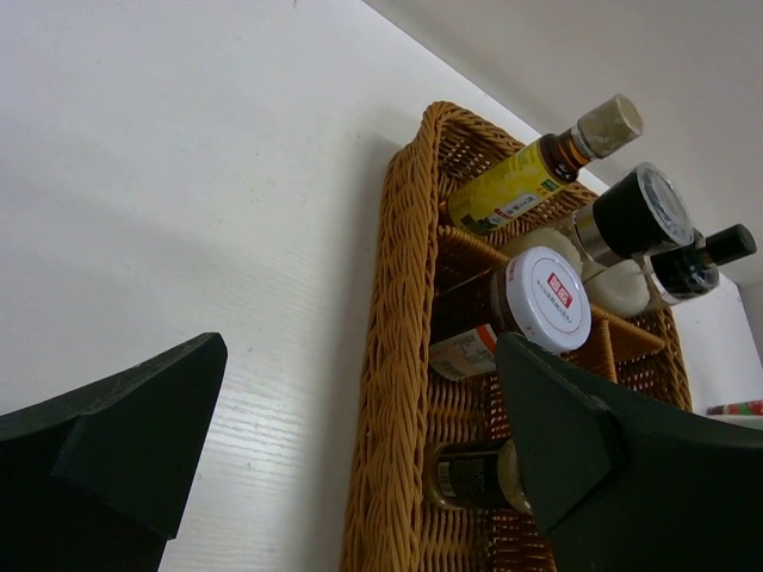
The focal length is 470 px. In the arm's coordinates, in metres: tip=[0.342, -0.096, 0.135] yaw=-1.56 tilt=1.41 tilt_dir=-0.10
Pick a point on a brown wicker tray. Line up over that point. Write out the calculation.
Brown wicker tray: pixel (411, 408)
Where the gripper would land: (229, 418)
Offset right in the picture ≈ 0.068 m
Offset up in the picture ≈ 0.002 m
Picture right, in the arm's axes = (cos(yaw), sin(yaw)) = (cos(-1.56), sin(-1.56)) = (0.011, -1.000)
Picture up, in the arm's axes = (-sin(yaw), cos(yaw)) = (1.000, 0.011)
Move = offset right * picture right + offset up * picture up = 0.068 * (0.011, -1.000) + 0.002 * (1.000, 0.011) = (0.003, -0.068) m
Goal = tip + move = (0.342, -0.096) + (0.003, -0.068) = (0.345, -0.164) m
Distance to move = sqrt(0.003^2 + (-0.068)^2) = 0.068 m
Lined up to begin with (within 0.02 m)? 0.068 >= 0.02, so no
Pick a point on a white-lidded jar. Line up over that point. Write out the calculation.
White-lidded jar: pixel (533, 297)
Where the gripper would land: (229, 418)
Offset right in the picture ≈ 0.119 m
Offset up in the picture ≈ 0.059 m
Picture right, in the arm's axes = (cos(yaw), sin(yaw)) = (cos(-1.56), sin(-1.56)) = (0.011, -1.000)
Picture up, in the arm's axes = (-sin(yaw), cos(yaw)) = (1.000, 0.011)
Move = offset right * picture right + offset up * picture up = 0.119 * (0.011, -1.000) + 0.059 * (1.000, 0.011) = (0.060, -0.118) m
Goal = tip + move = (0.342, -0.096) + (0.060, -0.118) = (0.402, -0.214) m
Distance to move = sqrt(0.060^2 + (-0.118)^2) = 0.132 m
Lined up to begin with (within 0.02 m)? 0.132 >= 0.02, so no
